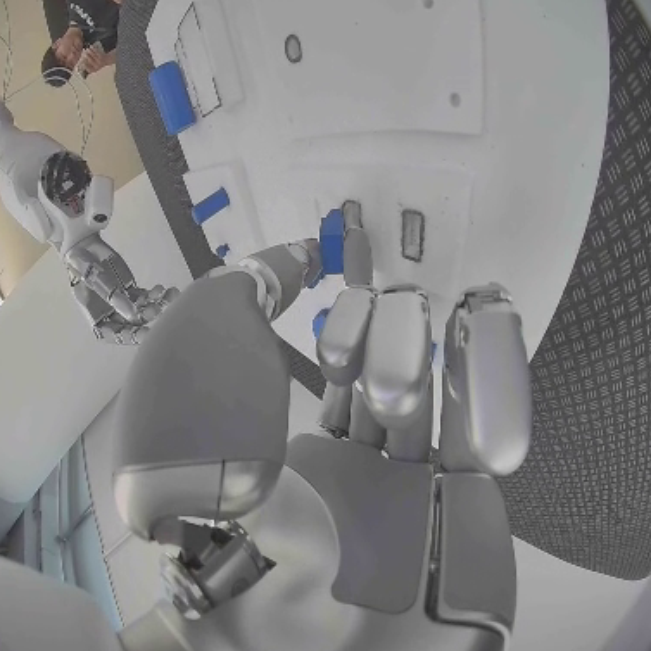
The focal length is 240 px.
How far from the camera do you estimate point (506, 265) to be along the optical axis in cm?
9.0

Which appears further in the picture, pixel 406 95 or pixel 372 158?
pixel 372 158

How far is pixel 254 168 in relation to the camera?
0.558ft

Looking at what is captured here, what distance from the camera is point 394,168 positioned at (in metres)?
0.099

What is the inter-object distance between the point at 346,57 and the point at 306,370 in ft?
1.117

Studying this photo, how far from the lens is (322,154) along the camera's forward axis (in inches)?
4.85

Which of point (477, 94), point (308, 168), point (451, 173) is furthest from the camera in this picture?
point (308, 168)

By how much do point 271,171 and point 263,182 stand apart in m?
0.017

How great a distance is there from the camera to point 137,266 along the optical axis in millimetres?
1115

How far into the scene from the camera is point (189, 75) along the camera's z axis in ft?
0.437

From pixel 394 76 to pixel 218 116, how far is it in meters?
0.168

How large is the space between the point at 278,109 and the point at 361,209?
0.071 meters

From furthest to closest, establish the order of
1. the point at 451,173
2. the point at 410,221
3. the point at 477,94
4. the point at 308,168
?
the point at 308,168 > the point at 410,221 > the point at 451,173 > the point at 477,94

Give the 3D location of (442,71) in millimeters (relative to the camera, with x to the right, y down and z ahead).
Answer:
(44, -72, 60)

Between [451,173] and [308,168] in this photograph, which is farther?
[308,168]

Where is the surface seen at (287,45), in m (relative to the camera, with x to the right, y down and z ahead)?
(-0.018, -0.116, 0.087)

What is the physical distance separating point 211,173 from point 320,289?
146 millimetres

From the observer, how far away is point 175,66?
0.141 metres

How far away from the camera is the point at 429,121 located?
7.4 centimetres

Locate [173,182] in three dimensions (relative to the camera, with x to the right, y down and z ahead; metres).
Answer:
(-0.267, -0.200, 0.329)

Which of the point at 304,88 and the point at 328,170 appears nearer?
the point at 304,88

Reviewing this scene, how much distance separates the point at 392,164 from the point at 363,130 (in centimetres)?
2.0

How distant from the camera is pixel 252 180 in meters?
0.181
